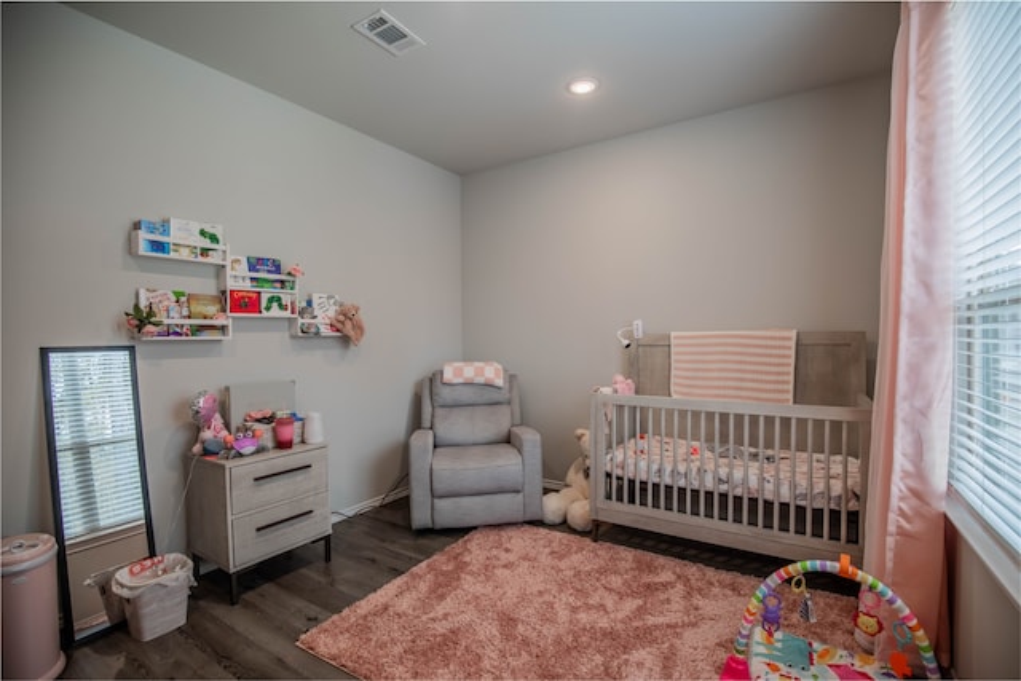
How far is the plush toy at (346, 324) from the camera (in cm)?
291.2
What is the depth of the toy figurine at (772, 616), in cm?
157.3
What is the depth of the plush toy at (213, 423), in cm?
216.6
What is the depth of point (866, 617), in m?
1.617
